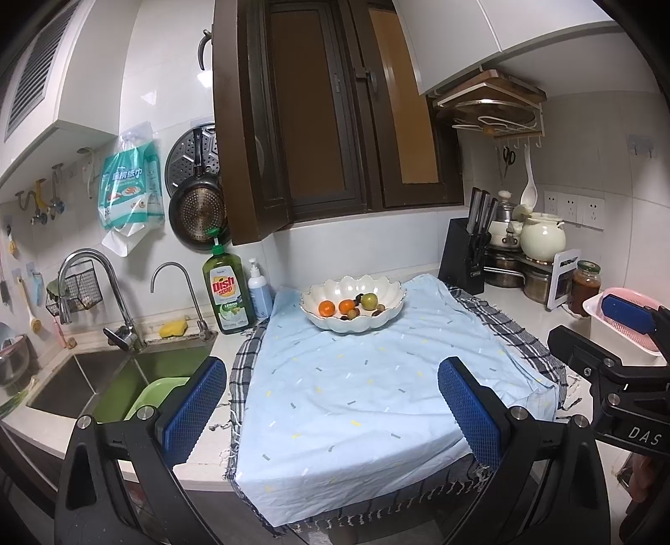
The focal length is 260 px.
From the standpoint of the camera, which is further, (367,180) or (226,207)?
(367,180)

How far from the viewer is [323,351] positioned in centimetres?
56.4

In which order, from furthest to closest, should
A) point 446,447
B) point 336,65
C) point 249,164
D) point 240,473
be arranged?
point 336,65 > point 249,164 > point 446,447 > point 240,473

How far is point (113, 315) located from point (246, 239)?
728 millimetres

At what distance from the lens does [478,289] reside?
28.66 inches

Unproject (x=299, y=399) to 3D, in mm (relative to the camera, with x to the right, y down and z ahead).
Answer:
(-58, 204, 426)

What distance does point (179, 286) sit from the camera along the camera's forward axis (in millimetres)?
738

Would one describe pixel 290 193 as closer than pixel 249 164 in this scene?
No

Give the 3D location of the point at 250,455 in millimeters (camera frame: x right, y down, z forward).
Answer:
(-123, 255, 312)

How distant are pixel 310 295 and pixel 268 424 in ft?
1.40

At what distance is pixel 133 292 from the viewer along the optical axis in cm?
70.4

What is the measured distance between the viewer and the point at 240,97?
37.2 cm

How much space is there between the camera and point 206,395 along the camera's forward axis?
0.09 metres

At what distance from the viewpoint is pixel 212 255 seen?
25.99 inches

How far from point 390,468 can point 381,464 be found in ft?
0.10

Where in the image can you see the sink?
(84, 377)

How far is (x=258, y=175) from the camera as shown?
18.72 inches

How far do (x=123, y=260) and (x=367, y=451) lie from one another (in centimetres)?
89.5
